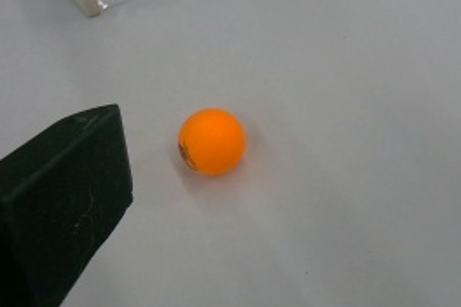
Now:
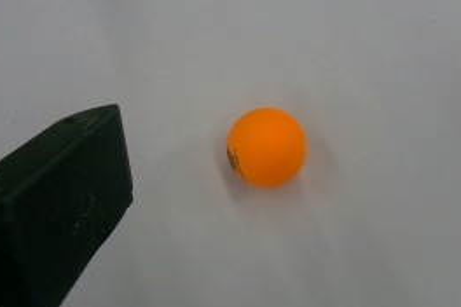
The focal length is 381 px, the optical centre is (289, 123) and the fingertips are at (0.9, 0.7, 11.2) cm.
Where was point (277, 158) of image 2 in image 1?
[220, 143]
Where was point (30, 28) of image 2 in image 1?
[3, 79]
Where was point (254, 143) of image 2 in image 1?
[199, 133]
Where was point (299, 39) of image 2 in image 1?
[235, 62]
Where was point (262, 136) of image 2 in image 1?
[206, 127]
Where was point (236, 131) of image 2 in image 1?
[185, 128]
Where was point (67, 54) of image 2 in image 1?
[36, 96]
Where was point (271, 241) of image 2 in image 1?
[226, 222]
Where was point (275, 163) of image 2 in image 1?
[218, 147]
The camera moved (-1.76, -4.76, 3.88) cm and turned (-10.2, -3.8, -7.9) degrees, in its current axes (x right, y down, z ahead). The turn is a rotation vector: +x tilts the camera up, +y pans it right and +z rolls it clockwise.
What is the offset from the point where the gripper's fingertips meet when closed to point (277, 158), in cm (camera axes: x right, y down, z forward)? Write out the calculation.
In image 1: (220, 143)
Lens distortion: small
Corrected for the turn = (220, 143) rotated by (10.2, 3.8, 7.9) degrees = (248, 67)
Shift in y = 67 - 158 = -91 px
Pixels from centre = 67 - 123 = -56 px
Depth = (focal length * move down - pixels from centre * move ahead) / shift = (381 * (-4.76) - (-56) * 3.88) / (-91) = (-1813.56 - (-217.28)) / (-91) = -1596.28 / (-91) = 17.5 cm
Right of the camera = (x - centre x) * depth / focal length = (277 - 289) * 17.5 / 381 = -0.6 cm
Down from the camera = (y - centre y) * depth / focal length = (158 - 123) * 17.5 / 381 = 1.6 cm
From the fingertips = (right, down, depth) - fingertips = (-0.6, 1.6, 17.5) - (0.9, 0.7, 11.2) = (-1.5, 0.9, 6.3) cm
If I closed now, would that point be between the fingertips? no
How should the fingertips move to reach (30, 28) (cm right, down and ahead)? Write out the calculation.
In image 1: (3, 79)
Lens distortion: small
Corrected for the turn = (3, 79) rotated by (10.2, 3.8, 7.9) degrees = (42, -26)
Shift in y = -26 - 28 = -54 px
Pixels from centre = -26 - 123 = -149 px
Depth = (focal length * move down - pixels from centre * move ahead) / shift = (381 * (-4.76) - (-149) * 3.88) / (-54) = (-1813.56 - (-578.12)) / (-54) = -1235.44 / (-54) = 22.9 cm
Right of the camera ≈ -15.8 cm
Down from the camera ≈ -5.7 cm
From the fingertips = (right, down, depth) - fingertips = (-15.8, -5.7, 22.9) - (0.9, 0.7, 11.2) = (-16.7, -6.4, 11.7) cm
If I closed now, would that point be between the fingertips? no
